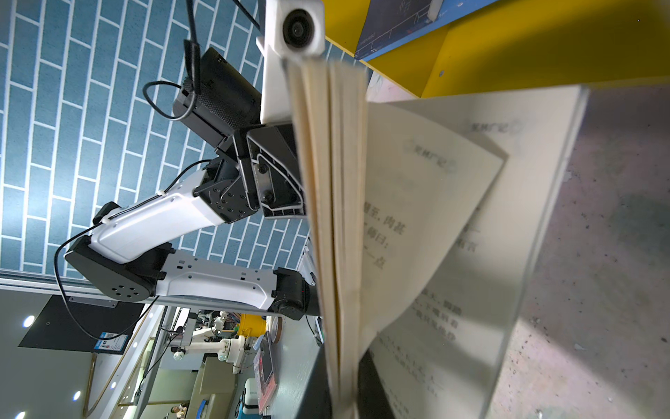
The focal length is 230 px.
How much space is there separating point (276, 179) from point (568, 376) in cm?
26.9

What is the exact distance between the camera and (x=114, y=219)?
0.961 feet

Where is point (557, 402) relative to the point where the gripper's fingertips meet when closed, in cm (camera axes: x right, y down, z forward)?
(17.4, 8.6, 9.2)

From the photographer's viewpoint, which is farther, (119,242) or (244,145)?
(119,242)

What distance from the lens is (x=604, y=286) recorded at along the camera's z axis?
18.0cm

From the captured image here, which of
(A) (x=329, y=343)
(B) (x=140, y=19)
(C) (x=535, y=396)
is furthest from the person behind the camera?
(B) (x=140, y=19)

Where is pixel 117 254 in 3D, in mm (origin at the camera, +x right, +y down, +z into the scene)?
(-297, 43, 314)

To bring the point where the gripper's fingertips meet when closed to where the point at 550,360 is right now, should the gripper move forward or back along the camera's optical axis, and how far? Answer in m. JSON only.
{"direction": "forward", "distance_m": 0.103}

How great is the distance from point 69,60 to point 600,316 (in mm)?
933

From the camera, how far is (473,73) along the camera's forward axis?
0.334 m

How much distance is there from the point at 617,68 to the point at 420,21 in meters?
0.170

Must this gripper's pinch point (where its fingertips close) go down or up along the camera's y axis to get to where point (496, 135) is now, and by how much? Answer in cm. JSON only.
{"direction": "up", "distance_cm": 7.4}

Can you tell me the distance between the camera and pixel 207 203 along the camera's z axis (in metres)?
0.270

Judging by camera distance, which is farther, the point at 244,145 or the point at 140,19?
the point at 140,19

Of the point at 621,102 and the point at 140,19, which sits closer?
the point at 621,102

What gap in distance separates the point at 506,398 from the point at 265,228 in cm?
68.7

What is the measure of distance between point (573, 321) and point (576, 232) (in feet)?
0.230

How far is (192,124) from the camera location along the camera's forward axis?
0.225 m

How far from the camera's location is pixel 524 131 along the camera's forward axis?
67mm

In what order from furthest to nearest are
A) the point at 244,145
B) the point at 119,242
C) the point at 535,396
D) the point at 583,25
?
the point at 119,242 > the point at 583,25 > the point at 535,396 > the point at 244,145

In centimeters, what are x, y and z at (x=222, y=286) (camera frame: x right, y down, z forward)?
(-20.3, 10.9, 40.7)

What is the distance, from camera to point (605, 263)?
0.599 feet

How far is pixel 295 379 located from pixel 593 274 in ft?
2.144

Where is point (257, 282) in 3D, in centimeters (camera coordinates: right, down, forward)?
(-15.5, 11.2, 44.0)

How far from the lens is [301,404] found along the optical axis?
0.065m

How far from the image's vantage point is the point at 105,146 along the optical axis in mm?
572

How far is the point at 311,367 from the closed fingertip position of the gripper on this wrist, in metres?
0.557
